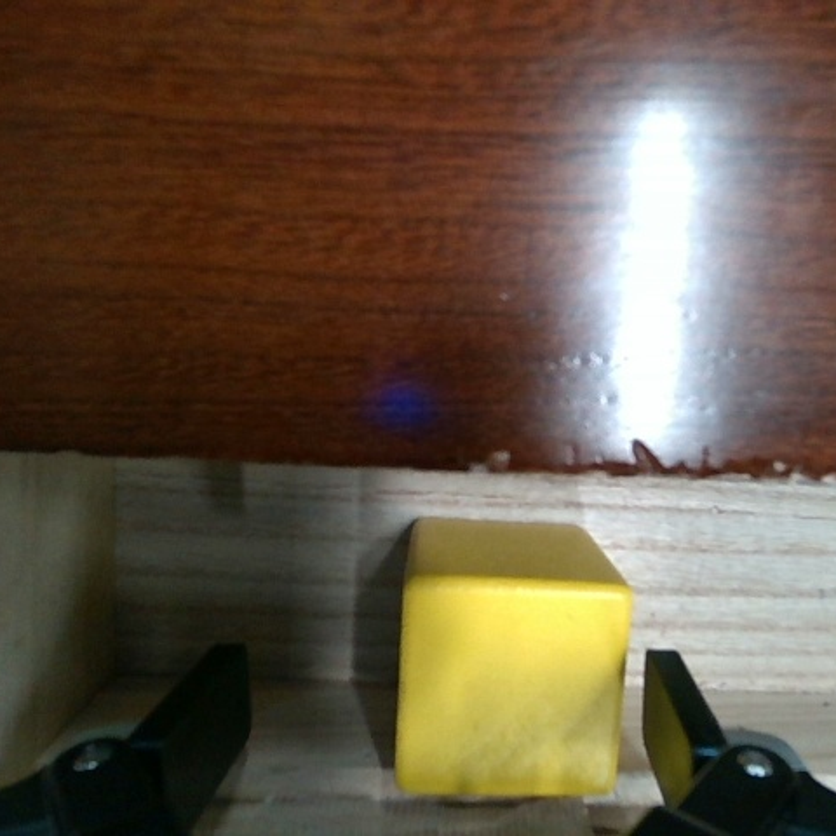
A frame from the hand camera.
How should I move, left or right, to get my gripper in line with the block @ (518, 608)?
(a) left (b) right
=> (b)
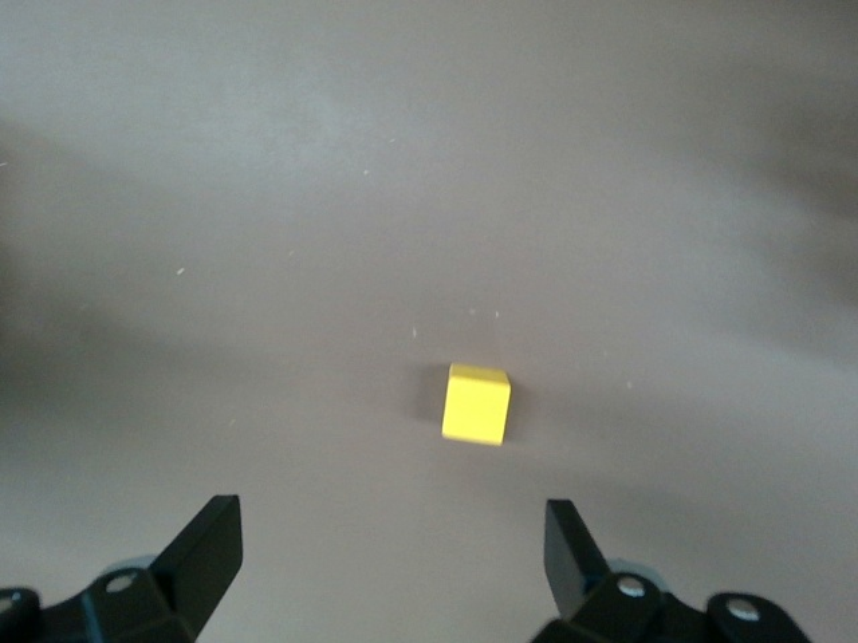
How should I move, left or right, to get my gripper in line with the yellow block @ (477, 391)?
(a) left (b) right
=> (b)
